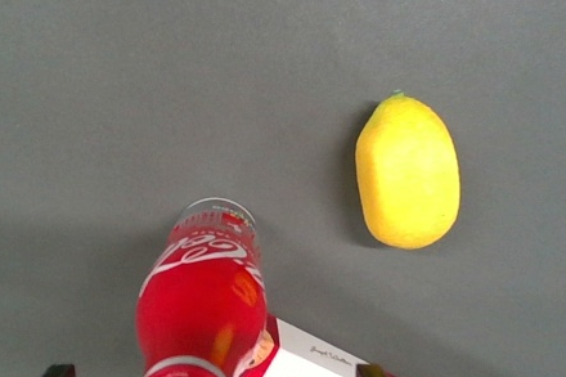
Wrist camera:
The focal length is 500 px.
> Horizontally, is the gripper to the left or right of the lemon in the frame?
left
> If you use the lemon as a reference, is the bottle on the left or the right in the photo?
left
> Taking the bottle as the reference, is the lemon farther or closer from the camera's point of view?
farther
> Compared to the bottle, which way vertically is the lemon in the image, down or up?
up
